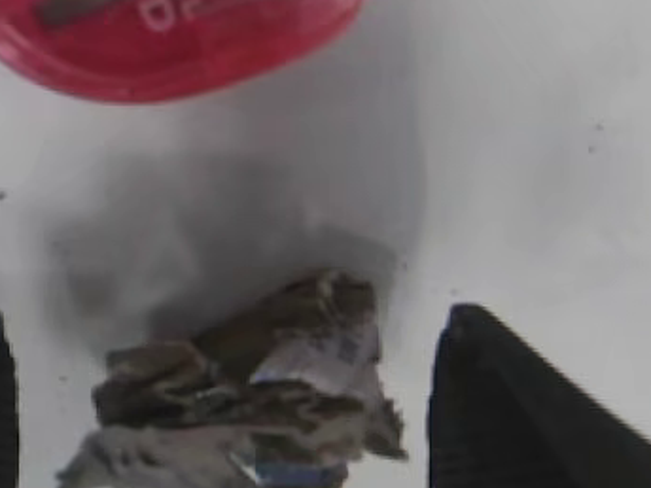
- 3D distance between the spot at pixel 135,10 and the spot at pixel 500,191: 61 mm.
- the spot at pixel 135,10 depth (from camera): 89 mm.
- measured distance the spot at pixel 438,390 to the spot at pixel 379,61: 42 mm.
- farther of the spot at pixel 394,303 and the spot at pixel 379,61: The spot at pixel 394,303.
